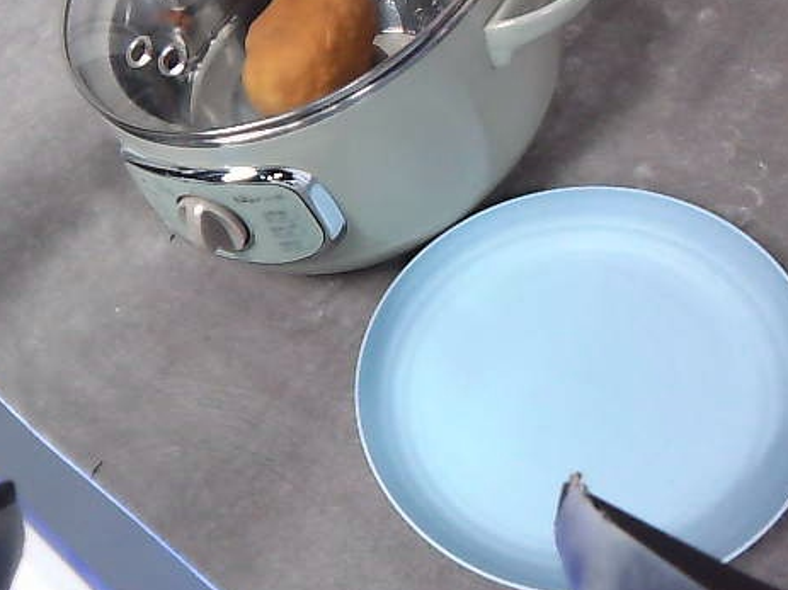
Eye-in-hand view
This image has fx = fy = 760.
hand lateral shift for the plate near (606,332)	15.3 cm to the right.
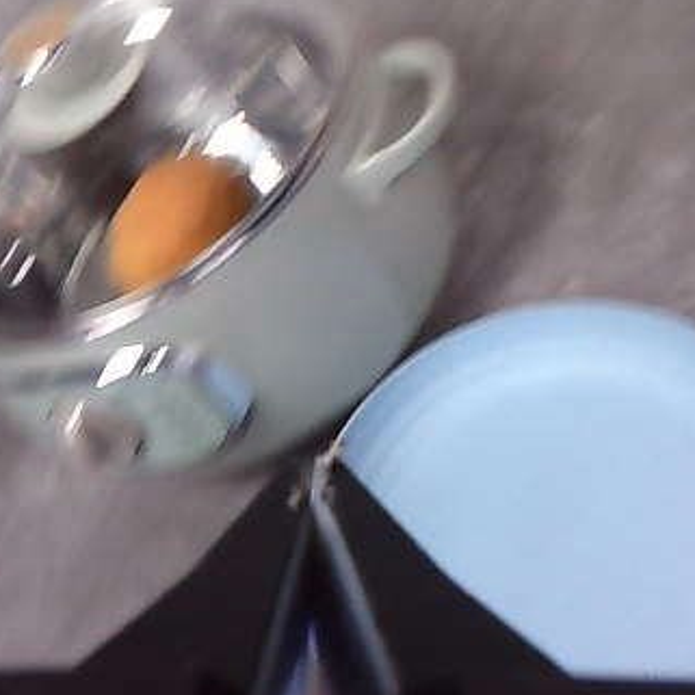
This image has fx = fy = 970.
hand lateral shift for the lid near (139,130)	9.5 cm to the left.
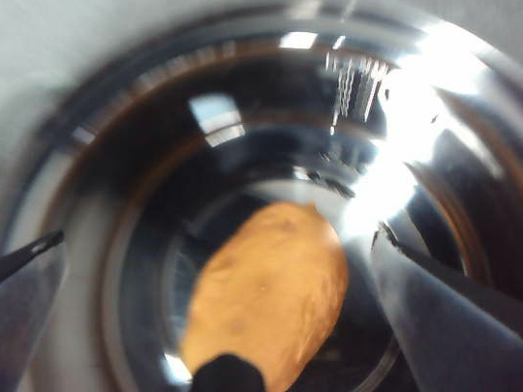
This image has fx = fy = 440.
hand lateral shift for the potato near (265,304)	1.8 cm to the right.
